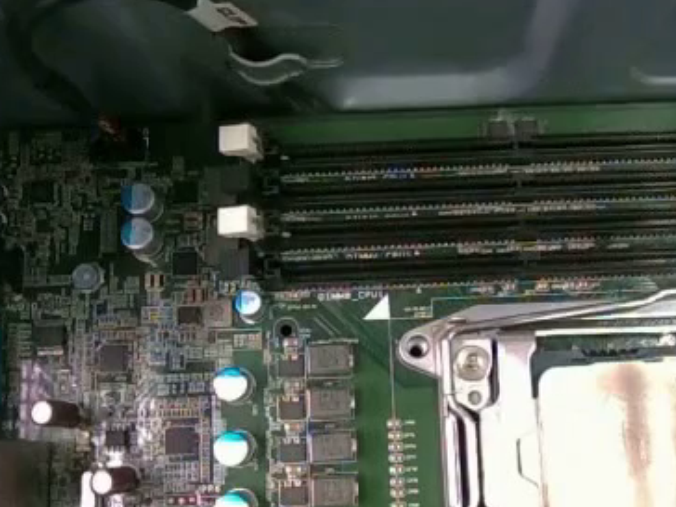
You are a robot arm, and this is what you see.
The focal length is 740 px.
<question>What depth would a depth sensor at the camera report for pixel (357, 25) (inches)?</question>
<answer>6.6 inches</answer>
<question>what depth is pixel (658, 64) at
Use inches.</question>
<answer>7.1 inches</answer>
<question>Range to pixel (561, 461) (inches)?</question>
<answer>6.5 inches</answer>
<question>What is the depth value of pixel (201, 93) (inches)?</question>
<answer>7.4 inches</answer>
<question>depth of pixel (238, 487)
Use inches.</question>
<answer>6.8 inches</answer>
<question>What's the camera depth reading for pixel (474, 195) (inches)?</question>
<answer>7.3 inches</answer>
